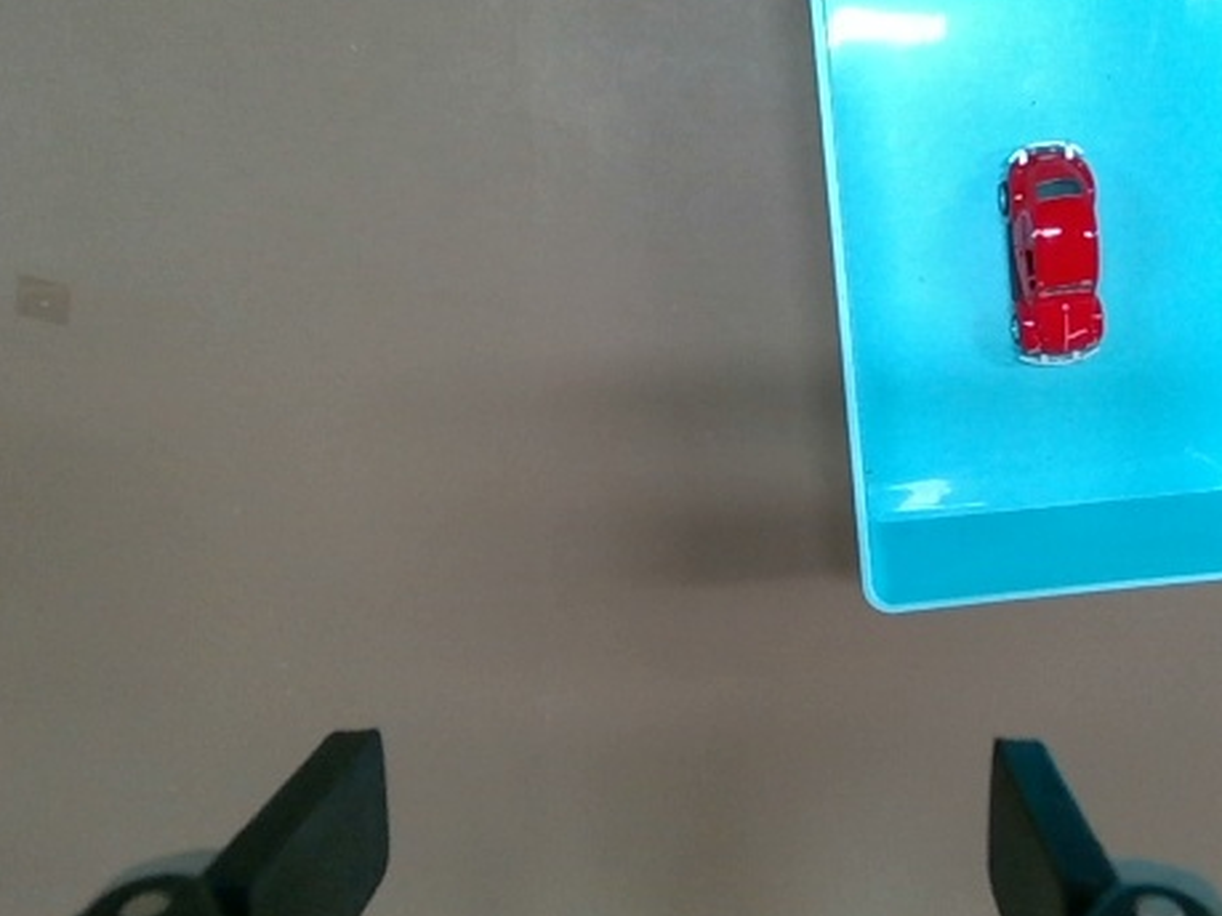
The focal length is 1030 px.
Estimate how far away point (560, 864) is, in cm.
63.8
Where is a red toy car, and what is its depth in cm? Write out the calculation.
Location: (1052, 232)
Edges: (1041, 145), (1063, 360)
Apparent span = sqrt((1063 - 1041)^2 + (360 - 145)^2) = 216 px
Actual span: about 11.2 cm
Distance = focal length * actual span / apparent span = 1030 * 11.2 / 216 = 53.4 cm
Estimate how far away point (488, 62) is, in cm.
54.1
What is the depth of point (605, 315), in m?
0.568
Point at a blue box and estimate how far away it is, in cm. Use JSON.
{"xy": [1159, 19], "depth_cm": 53.4}
